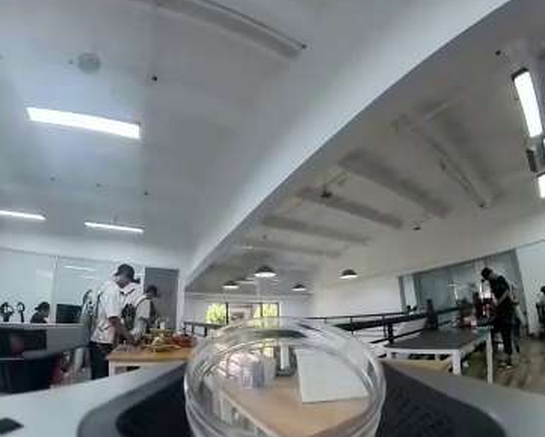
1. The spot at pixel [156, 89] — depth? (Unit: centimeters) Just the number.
255.3
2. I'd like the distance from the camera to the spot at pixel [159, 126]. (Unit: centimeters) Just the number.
310.7
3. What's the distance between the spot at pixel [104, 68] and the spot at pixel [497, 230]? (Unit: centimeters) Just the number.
771.4
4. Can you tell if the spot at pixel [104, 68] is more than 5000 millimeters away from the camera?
no
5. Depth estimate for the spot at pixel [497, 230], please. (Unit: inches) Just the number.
161.6
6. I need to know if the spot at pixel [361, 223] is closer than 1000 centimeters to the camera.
yes
